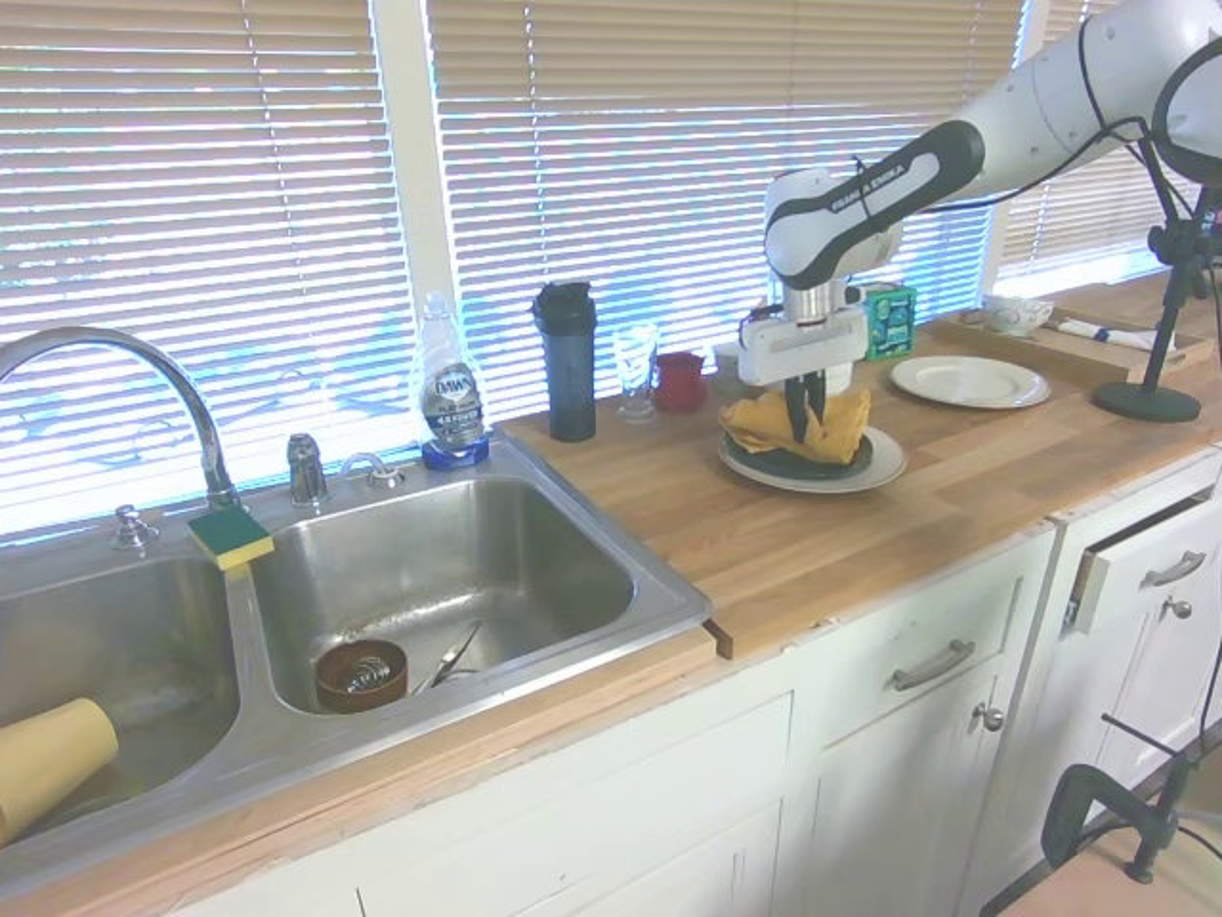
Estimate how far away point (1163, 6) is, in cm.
58.1
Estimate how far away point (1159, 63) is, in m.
0.59
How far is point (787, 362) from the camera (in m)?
0.99
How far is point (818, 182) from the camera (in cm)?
90.8
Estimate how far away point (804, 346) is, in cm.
99.6
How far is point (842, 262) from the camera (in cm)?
83.3
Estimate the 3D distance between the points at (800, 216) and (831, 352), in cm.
25.3
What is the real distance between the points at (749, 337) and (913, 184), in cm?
28.7
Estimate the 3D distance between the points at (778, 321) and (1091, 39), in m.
0.43
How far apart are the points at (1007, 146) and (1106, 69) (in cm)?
8.8
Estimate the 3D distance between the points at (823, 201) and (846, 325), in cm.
26.5
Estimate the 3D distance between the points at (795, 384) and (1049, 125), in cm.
42.7
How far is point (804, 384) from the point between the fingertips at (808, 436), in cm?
8.0
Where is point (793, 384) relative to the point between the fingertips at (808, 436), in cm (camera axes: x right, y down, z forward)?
-3.2, -6.8, -4.3
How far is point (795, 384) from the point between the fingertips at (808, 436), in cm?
8.7
